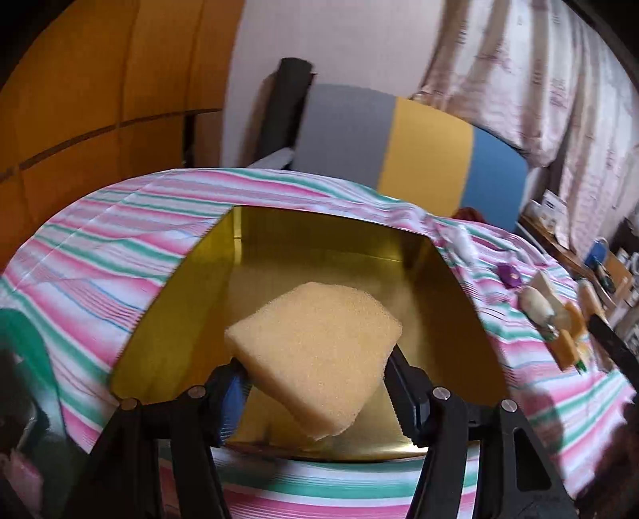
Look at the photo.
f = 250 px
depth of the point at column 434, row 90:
83.1 centimetres
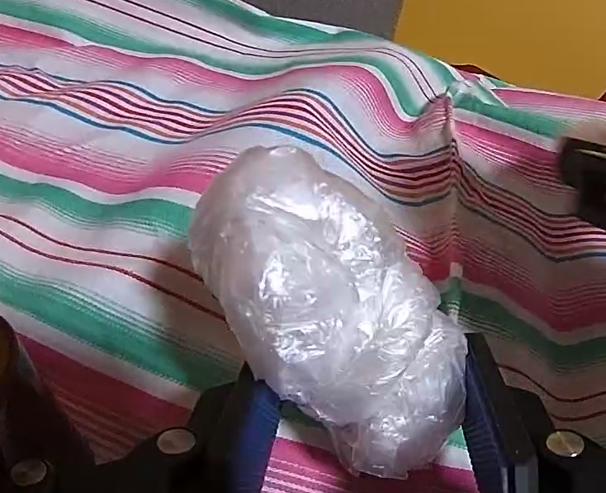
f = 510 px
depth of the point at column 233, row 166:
9.8 centimetres
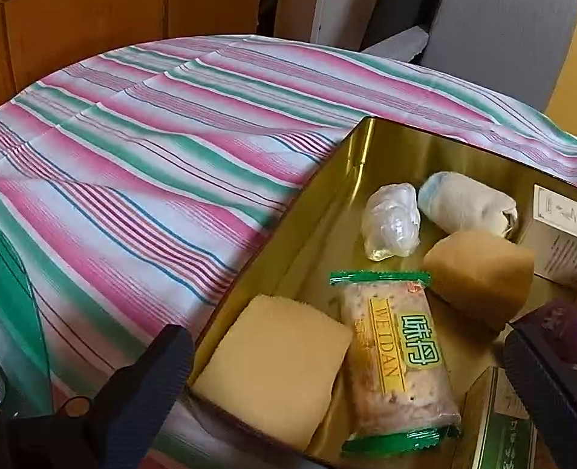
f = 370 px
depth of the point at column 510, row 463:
11.4 centimetres
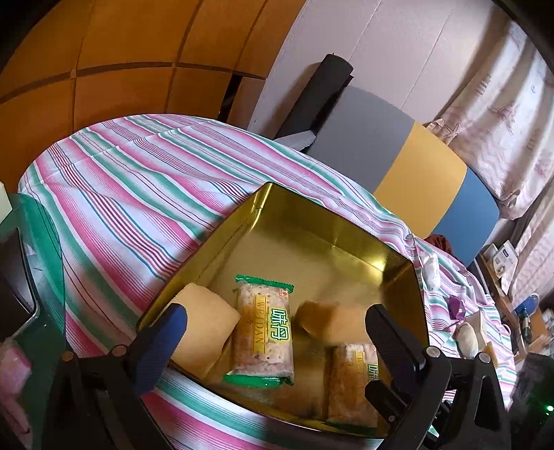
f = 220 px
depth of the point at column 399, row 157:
85.8 centimetres
